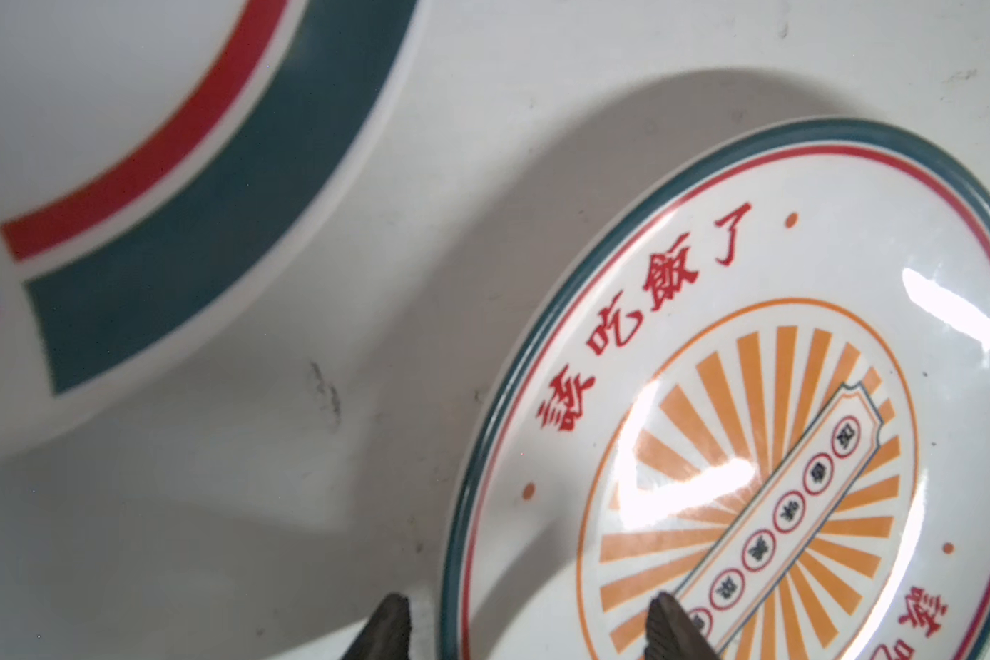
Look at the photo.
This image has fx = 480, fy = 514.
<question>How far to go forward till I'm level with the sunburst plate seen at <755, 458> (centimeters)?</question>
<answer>~3.6 centimeters</answer>
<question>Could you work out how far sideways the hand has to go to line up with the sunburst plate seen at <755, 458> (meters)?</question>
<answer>right: 0.060 meters</answer>
